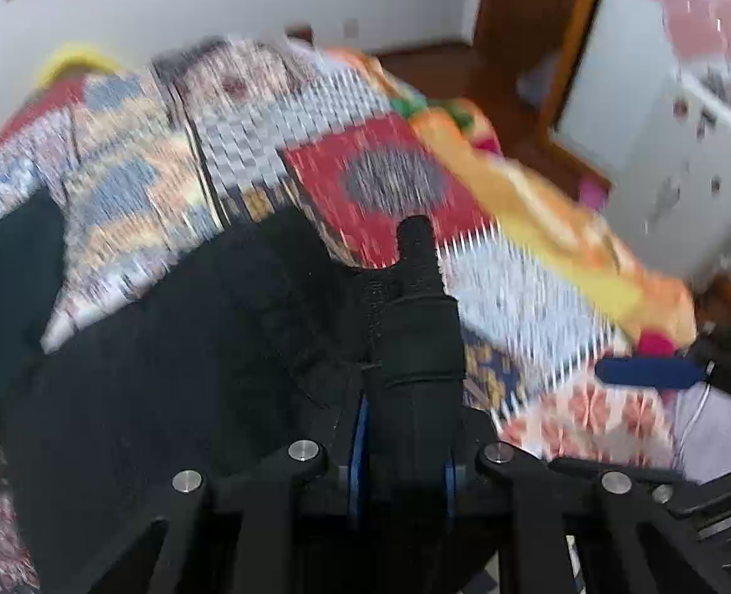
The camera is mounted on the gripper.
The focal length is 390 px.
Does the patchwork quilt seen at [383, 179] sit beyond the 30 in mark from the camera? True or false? false
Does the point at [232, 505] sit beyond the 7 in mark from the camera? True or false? false
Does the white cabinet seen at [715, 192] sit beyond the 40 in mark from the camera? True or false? false
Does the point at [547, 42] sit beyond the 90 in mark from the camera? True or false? false
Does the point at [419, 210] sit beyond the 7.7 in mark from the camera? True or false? true
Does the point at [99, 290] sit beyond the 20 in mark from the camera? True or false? false
